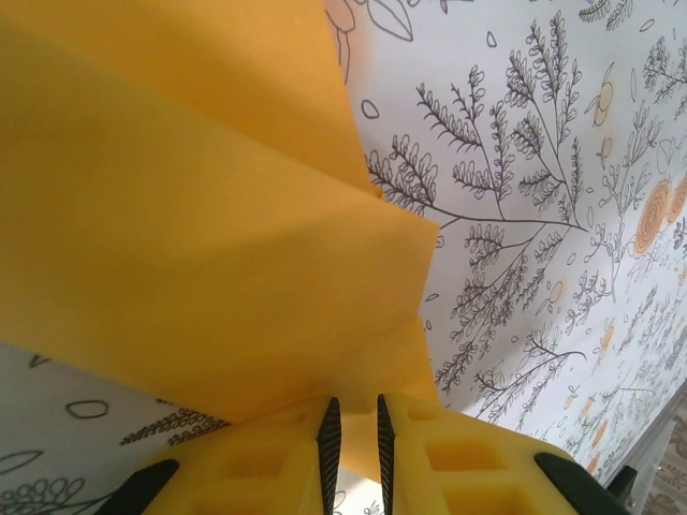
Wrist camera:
Of the spot at pixel column 484, row 191 and the spot at pixel column 234, row 155, the more distant from the viewpoint is the spot at pixel column 484, row 191.
The depth of the spot at pixel column 527, row 128 is 11.1 cm.
The folded orange-yellow paper at column 162, row 237 sits 5.6 cm from the camera.
The estimated depth of the spot at pixel column 97, row 405 from the camera is 6.0 cm.
The estimated depth of the spot at pixel column 380, row 70 from the camera is 7.5 cm.
